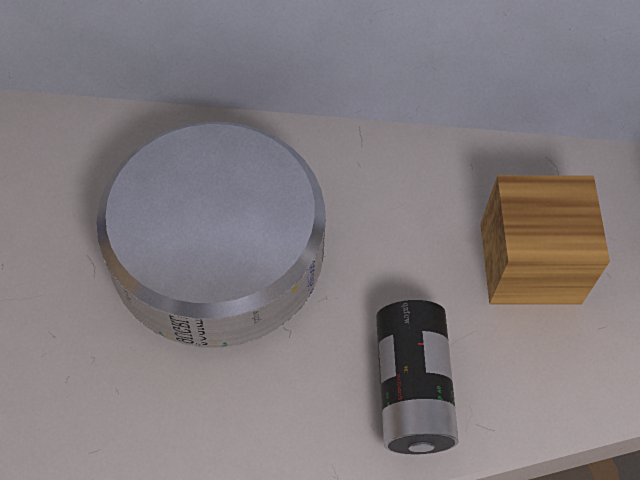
1. If I'm looking through this camera, how far away is the block at (543, 239)? A rough figure will do. Say it as you would aloud.
thirteen inches
2. The can at (213, 233) is how far from the camera? A rough figure will do. Say it as you would aloud.
thirteen inches
3. Guess how far the battery at (416, 378) is from the lens. A rough figure will do. Say it as you would aloud.
twelve inches
4. For this image, determine the depth of point (265, 117). A rough figure will do. Say it as you would aloud.
sixteen inches
5. How far into the scene is point (426, 83), counting from the camera? A rough figure will do. Say it as you would aloud.
fifteen inches
6. For this image, is point (99, 138) less than 30 inches away from the camera? Reply YES or NO.
YES
7. Let me know the depth of point (541, 169). A rough figure will do. Say it as you would aloud.
fifteen inches
8. I'd like the distance from the camera to point (595, 123). A rough figure will do. Say it as you would aloud.
fifteen inches
